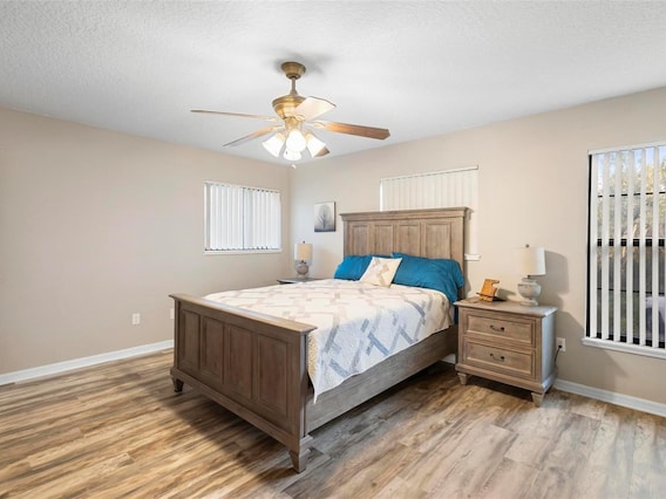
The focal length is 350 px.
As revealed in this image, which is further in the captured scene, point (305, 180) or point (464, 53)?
point (305, 180)

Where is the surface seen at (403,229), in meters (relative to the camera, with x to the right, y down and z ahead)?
(0.84, -0.24, 4.16)

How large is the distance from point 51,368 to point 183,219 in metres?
1.99

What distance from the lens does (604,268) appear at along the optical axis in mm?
2902

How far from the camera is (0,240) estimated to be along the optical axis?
3.24 metres

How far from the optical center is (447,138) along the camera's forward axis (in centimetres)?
385

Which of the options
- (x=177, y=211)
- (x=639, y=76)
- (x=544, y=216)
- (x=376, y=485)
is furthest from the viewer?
(x=177, y=211)

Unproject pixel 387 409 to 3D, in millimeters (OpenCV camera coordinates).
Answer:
(425, 1242, 2741)

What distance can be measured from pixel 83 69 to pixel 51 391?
2621 mm

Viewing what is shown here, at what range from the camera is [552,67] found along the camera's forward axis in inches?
92.6

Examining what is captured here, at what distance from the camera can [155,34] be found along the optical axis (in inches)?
81.2

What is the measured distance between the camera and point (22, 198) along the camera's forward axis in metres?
3.35

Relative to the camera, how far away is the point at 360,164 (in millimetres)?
4687

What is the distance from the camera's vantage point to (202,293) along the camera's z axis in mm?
4665

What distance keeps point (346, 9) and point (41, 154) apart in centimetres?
329

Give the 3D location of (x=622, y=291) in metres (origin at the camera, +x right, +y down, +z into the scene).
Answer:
(2.38, 0.34, 2.85)

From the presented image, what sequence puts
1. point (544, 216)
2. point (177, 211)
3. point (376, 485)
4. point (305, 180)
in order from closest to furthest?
point (376, 485)
point (544, 216)
point (177, 211)
point (305, 180)

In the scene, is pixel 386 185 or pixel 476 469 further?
pixel 386 185

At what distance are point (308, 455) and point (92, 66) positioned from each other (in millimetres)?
2909

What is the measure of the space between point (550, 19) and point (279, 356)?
2.38m

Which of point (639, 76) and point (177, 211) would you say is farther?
point (177, 211)

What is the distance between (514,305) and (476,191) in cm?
123

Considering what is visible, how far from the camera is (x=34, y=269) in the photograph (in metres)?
3.42
